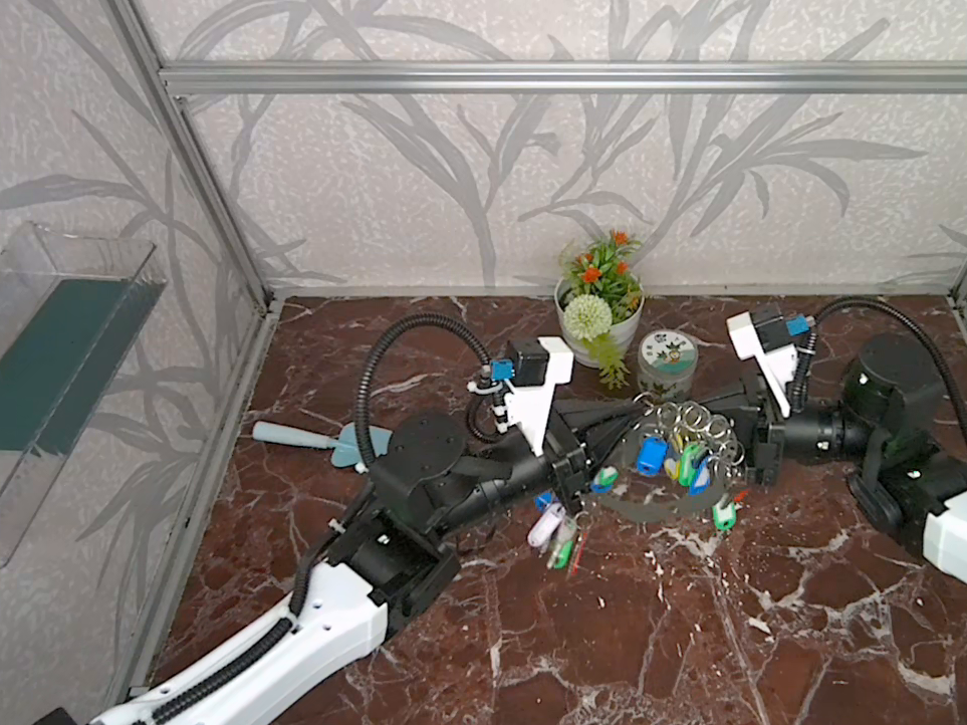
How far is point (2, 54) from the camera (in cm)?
73.5
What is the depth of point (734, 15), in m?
0.938
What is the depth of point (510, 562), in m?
0.936
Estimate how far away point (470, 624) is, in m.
0.889
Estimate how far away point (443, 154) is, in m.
1.088
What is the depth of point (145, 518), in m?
0.970
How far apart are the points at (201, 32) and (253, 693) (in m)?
0.833
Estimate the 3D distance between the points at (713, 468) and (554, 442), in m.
0.153
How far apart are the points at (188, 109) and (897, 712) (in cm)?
116.5
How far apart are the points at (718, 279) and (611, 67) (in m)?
0.432
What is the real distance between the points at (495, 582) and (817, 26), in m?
0.816
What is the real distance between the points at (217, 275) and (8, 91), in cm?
44.0
